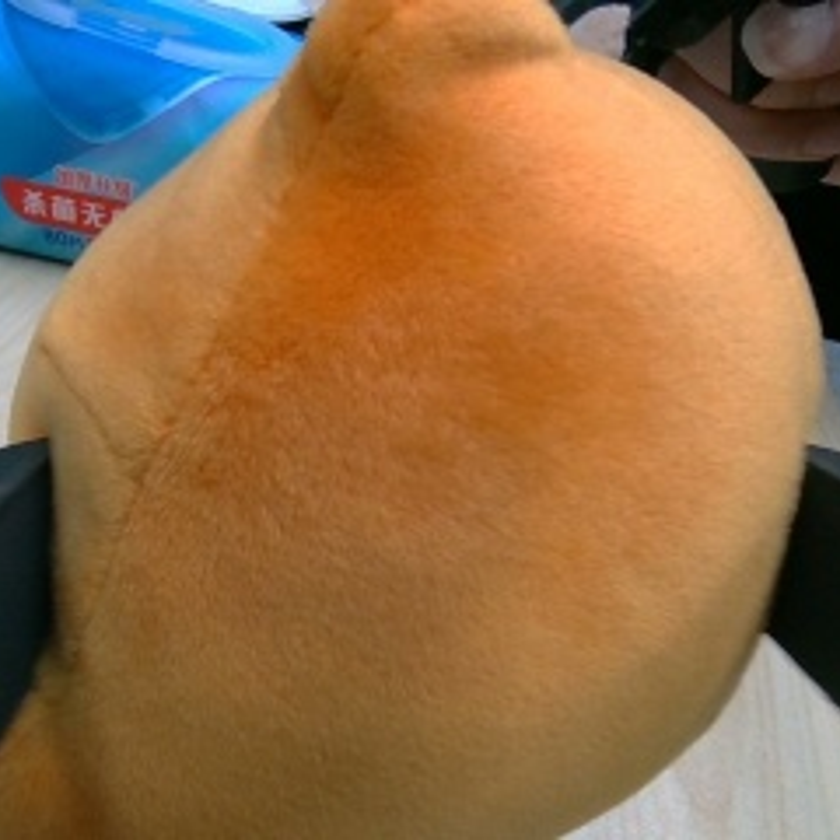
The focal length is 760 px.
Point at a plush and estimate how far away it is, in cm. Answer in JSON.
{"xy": [421, 379], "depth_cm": 6.9}
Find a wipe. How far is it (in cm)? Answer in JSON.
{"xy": [1, 113], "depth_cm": 22.8}
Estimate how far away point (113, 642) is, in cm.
7.4
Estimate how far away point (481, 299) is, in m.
0.07
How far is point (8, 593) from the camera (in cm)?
7.1
